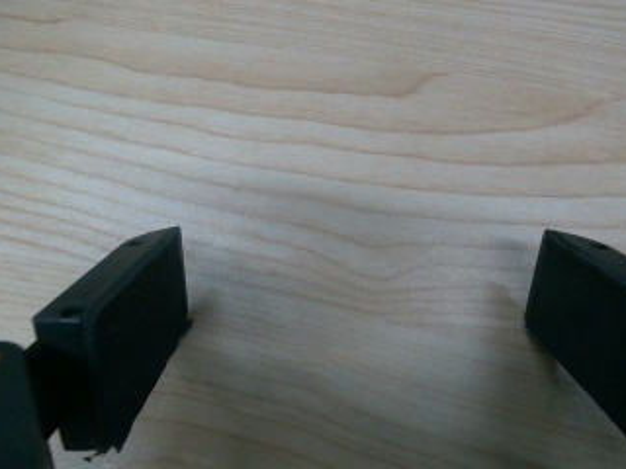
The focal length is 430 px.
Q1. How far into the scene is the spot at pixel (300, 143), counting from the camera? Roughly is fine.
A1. Somewhere near 0.13 m.

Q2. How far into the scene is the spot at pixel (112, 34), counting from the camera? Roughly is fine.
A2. Somewhere near 0.15 m.

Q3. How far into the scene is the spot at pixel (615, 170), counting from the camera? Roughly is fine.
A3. Somewhere near 0.12 m.

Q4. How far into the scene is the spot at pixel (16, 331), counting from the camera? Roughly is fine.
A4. Somewhere near 0.10 m.

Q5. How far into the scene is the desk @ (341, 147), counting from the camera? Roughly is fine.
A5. Somewhere near 0.12 m.

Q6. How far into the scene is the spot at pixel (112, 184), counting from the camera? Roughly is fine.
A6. Somewhere near 0.12 m.

